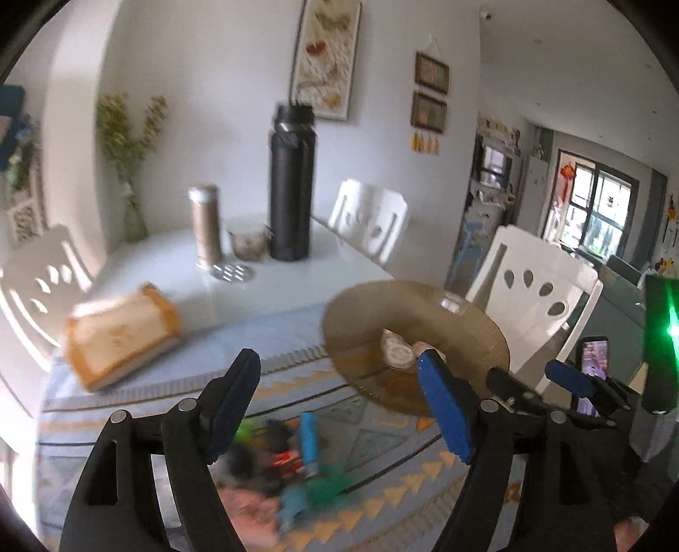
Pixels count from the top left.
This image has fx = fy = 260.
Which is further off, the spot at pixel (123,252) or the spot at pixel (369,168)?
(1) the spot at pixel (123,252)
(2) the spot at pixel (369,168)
2
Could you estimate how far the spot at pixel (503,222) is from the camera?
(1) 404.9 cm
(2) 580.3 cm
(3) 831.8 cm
1
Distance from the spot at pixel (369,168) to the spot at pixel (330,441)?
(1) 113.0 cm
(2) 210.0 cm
1
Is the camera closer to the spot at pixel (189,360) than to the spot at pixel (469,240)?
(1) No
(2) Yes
2
